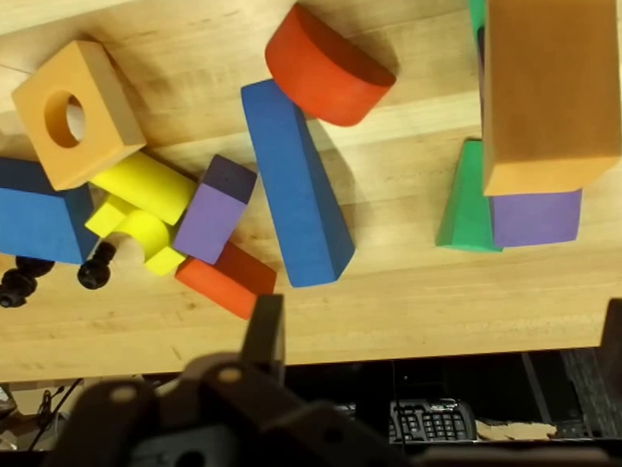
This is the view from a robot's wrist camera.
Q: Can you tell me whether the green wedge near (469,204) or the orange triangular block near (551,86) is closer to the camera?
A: the orange triangular block
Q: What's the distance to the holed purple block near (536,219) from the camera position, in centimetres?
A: about 25.2 centimetres
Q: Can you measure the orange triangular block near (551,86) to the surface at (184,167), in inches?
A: about 13.0 inches
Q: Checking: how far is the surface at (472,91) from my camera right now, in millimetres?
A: about 380 millimetres
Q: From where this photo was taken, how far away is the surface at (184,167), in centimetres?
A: about 46.0 centimetres
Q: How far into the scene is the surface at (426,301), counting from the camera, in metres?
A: about 0.524 metres
